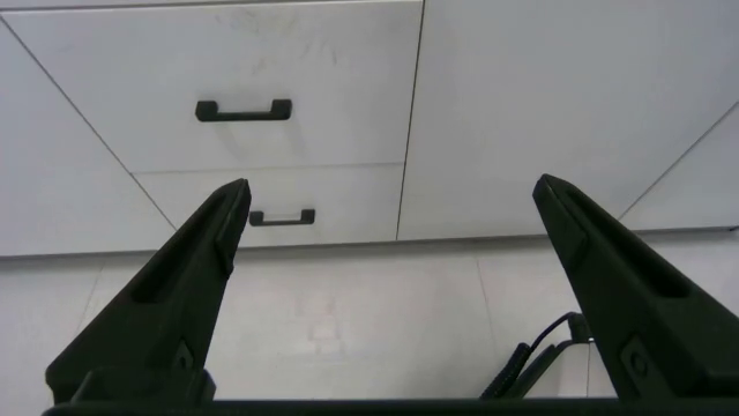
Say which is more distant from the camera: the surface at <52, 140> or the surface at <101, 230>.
surface at <101, 230>

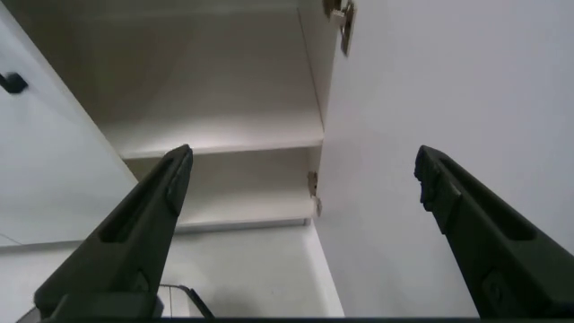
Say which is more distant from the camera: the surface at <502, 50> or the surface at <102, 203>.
surface at <102, 203>

